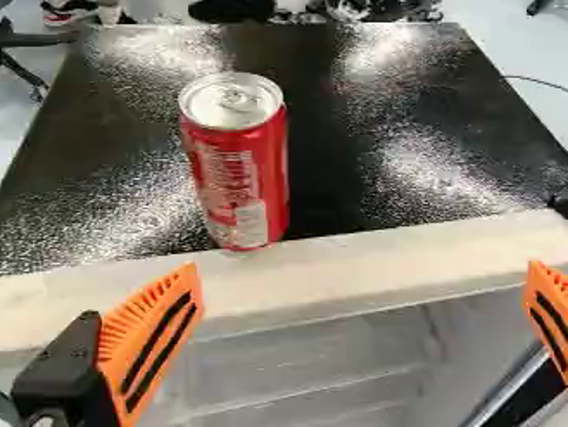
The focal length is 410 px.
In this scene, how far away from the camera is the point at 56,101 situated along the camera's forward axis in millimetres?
400

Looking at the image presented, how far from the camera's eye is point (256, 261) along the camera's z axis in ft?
0.914

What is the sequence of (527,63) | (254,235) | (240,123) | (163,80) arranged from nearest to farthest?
1. (240,123)
2. (254,235)
3. (163,80)
4. (527,63)

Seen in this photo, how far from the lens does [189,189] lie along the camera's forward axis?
0.323 m

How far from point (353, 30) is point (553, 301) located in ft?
1.456

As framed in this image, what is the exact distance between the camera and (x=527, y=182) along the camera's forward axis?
31.7 centimetres

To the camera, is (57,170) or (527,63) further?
(527,63)

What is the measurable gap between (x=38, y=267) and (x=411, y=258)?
0.231 metres

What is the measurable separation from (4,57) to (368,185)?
76.44 inches

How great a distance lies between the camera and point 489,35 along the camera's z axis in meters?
2.220

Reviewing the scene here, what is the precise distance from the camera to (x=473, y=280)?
0.265 meters

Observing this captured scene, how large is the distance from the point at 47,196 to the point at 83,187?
0.022 meters

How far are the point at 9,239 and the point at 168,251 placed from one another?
9.9 cm

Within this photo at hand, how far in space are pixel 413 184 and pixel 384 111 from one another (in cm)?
10.0

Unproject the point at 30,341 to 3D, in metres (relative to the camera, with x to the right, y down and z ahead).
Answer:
(-0.132, 0.067, 0.254)

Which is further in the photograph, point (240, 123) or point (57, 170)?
point (57, 170)

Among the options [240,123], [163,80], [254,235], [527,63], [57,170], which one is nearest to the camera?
[240,123]

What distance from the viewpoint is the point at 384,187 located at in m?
0.319

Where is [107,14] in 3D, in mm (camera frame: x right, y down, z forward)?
(-785, -905, 1983)

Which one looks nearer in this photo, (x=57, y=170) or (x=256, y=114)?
(x=256, y=114)

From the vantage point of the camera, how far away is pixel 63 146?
35.9 centimetres

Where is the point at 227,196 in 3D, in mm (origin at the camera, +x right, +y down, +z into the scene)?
(-30, -10, 241)

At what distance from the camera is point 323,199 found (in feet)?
1.025
